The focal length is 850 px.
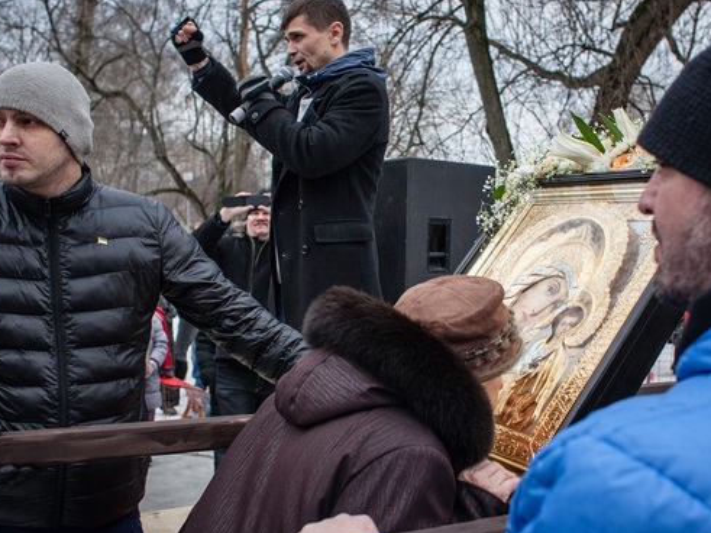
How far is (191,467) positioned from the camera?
6.54 metres

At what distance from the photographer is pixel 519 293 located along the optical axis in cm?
281

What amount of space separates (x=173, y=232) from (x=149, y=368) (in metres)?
3.38

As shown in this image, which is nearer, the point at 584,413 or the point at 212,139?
the point at 584,413

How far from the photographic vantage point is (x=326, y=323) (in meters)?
1.73

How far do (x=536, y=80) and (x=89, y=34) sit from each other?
882cm

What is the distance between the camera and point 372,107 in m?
3.09

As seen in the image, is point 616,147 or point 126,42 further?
point 126,42

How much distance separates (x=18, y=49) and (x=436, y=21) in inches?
299

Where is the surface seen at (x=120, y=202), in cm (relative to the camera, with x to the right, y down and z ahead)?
(-66, -18, 235)

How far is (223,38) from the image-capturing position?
13591 mm

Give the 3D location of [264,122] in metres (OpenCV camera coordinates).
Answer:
(-0.33, -0.52, 3.05)

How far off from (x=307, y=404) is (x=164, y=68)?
50.4 feet

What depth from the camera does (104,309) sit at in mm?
2222

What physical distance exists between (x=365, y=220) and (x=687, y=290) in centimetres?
216

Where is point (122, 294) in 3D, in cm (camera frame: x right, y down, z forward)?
(-63, 8, 226)

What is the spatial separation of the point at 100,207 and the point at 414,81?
9.20 m

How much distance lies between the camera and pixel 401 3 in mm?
10313

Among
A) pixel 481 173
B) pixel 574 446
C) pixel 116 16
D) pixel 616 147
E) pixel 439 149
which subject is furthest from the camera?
pixel 116 16

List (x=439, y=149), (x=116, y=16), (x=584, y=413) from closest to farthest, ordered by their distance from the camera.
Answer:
(x=584, y=413)
(x=439, y=149)
(x=116, y=16)

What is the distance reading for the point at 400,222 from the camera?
429cm

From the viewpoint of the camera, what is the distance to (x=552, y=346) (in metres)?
2.58

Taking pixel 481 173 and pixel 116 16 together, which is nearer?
pixel 481 173
